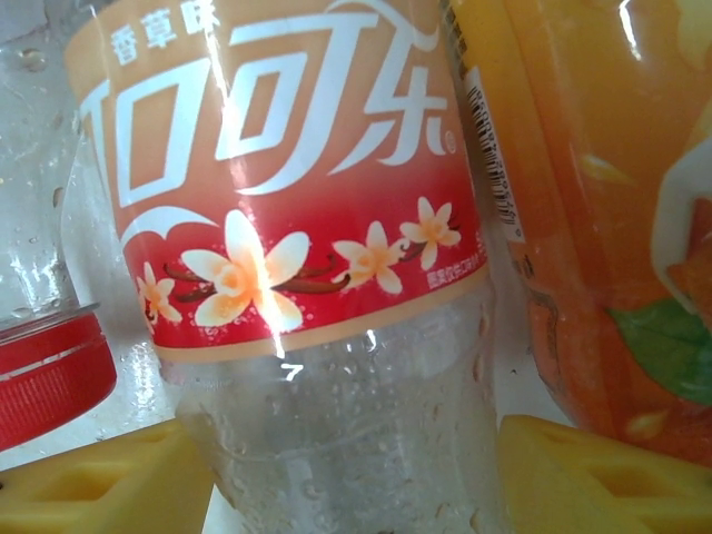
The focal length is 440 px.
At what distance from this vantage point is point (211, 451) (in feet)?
0.25

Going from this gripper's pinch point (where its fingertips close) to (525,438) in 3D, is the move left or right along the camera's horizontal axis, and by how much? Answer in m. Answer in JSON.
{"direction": "right", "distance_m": 0.031}

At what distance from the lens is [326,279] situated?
60mm

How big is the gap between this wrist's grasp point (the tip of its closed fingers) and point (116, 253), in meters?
0.07

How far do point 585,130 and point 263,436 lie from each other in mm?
66

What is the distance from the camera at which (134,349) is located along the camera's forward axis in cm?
11.4

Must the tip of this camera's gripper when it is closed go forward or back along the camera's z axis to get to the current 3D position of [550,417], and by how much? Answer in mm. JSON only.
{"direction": "forward", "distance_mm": 32}

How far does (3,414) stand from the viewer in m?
0.07

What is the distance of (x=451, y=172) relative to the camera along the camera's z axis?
6.7 cm

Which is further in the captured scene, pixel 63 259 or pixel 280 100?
pixel 63 259

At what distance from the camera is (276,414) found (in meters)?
0.07

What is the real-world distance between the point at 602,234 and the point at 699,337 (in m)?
0.02

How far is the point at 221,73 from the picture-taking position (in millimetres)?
55

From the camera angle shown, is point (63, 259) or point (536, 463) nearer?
point (536, 463)

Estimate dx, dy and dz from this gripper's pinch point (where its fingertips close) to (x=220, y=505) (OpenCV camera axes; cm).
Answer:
(-3.8, 3.0, 2.8)

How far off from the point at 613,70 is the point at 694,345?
41 mm

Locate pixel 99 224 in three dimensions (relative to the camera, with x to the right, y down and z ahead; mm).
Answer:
(-64, -12, 109)

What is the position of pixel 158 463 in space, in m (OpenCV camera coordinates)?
(-0.032, 0.031, 0.070)

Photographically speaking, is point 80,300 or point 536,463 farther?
point 80,300

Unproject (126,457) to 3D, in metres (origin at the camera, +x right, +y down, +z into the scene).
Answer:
(-0.038, 0.031, 0.071)

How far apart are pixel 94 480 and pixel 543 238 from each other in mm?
84

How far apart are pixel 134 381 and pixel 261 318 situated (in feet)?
0.24

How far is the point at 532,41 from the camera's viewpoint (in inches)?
2.44

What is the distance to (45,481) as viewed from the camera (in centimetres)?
6.5
